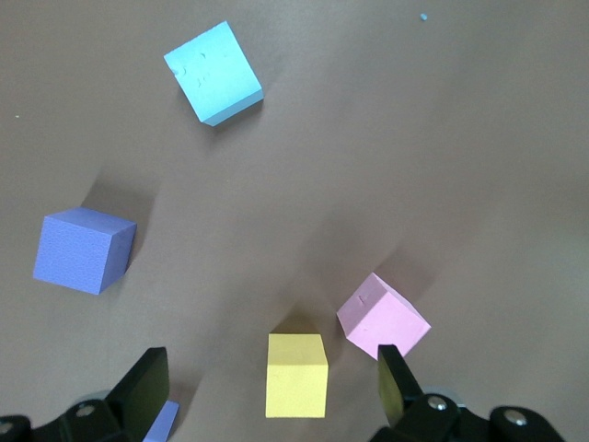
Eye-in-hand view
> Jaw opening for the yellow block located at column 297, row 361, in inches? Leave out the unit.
2.3
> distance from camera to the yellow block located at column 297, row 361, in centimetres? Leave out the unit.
35.7
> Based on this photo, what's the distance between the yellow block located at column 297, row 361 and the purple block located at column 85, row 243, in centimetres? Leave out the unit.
22.9
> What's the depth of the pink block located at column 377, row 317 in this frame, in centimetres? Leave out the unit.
34.8
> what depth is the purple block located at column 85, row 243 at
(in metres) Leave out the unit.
0.317
